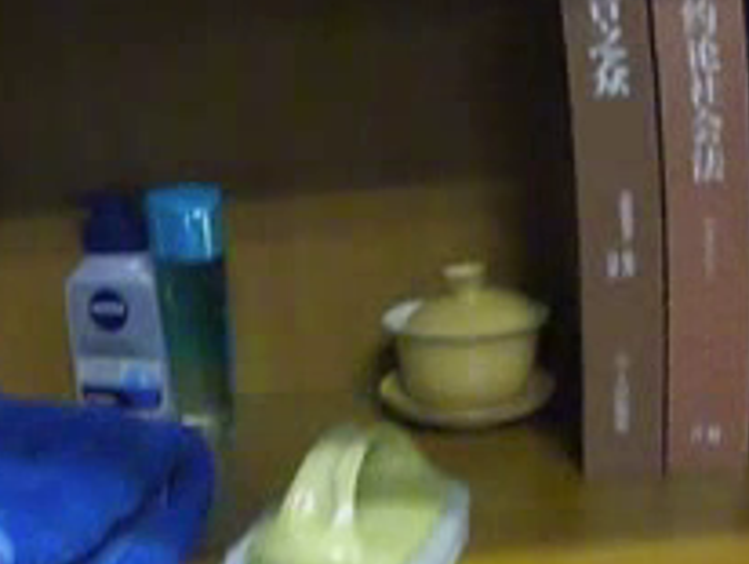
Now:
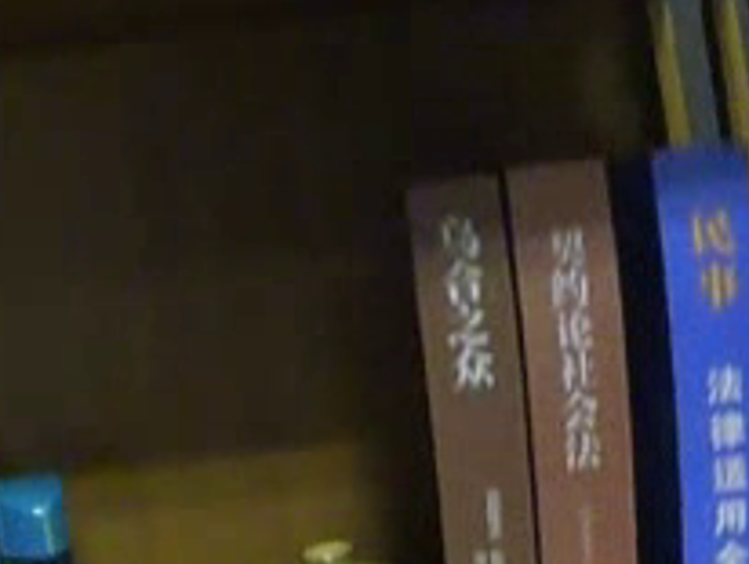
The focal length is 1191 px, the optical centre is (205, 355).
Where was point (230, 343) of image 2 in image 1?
[379, 93]
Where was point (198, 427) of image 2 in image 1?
[345, 170]
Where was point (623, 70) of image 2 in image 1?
out of view
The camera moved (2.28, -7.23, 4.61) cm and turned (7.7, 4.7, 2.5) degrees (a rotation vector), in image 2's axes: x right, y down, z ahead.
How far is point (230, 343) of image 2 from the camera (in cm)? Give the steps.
In image 1: (379, 93)
Lens distortion: too large to triangulate
Depth ≈ 59.7 cm
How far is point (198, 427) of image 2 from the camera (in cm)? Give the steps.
In image 1: (345, 170)
Lens distortion: too large to triangulate
Depth ≈ 60.2 cm
